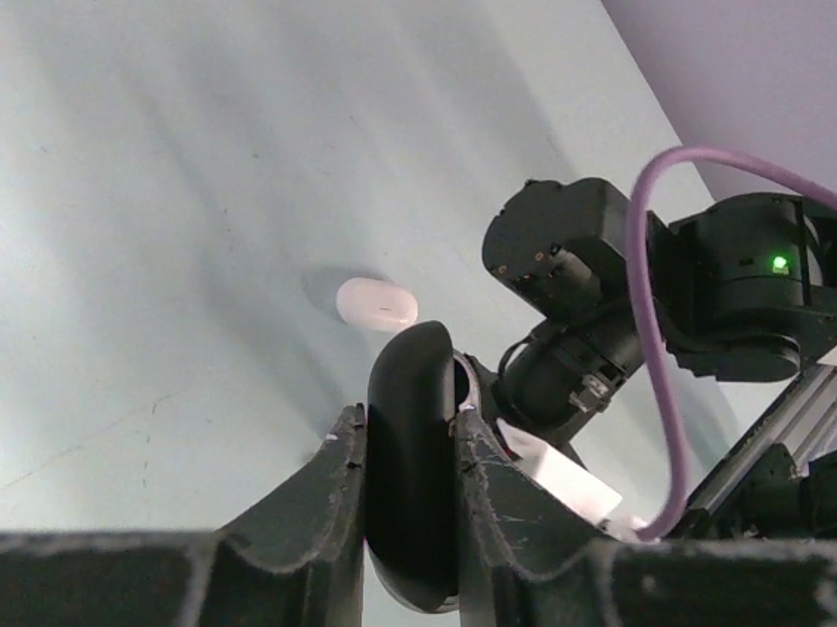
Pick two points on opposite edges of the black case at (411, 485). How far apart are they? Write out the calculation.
Real size ≈ 6.2 cm
Opposite edges: (411, 328), (411, 608)
Size in the image = 608 − 328 = 280 px
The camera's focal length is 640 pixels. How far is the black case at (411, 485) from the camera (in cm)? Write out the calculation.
Depth = focal length × real size / size in the image = 640 × 6.2 / 280 = 14.2 cm
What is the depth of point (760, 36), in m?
0.764
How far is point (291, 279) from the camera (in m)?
0.483
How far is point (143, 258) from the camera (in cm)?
42.9
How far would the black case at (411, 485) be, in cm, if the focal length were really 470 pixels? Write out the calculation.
Depth = focal length × real size / size in the image = 470 × 6.2 / 280 = 10.4 cm
